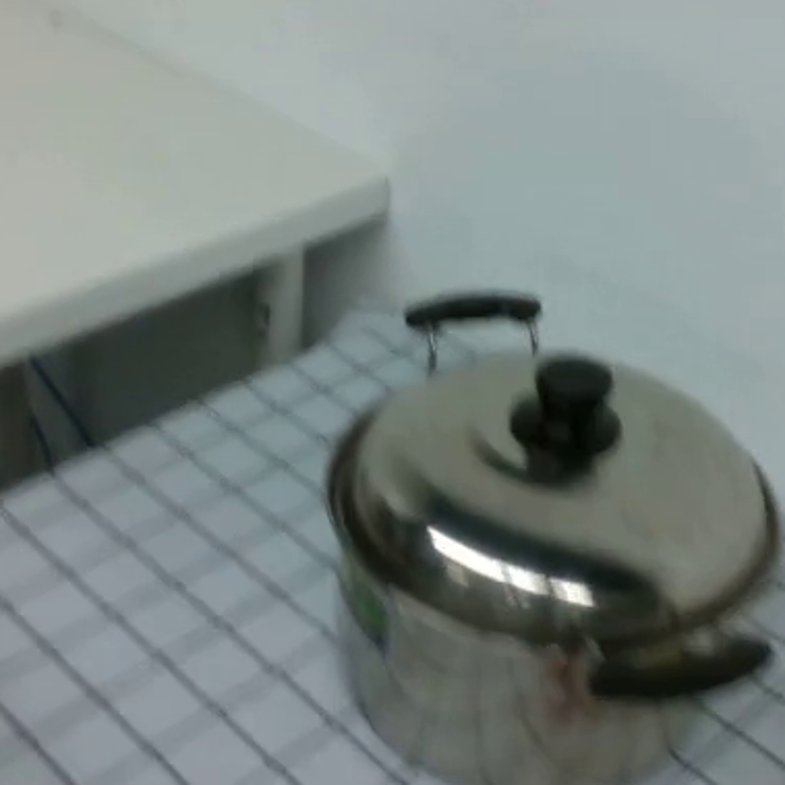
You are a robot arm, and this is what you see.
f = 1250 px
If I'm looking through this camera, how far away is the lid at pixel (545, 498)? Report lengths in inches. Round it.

about 23 inches

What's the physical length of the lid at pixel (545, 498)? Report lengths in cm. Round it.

about 21 centimeters

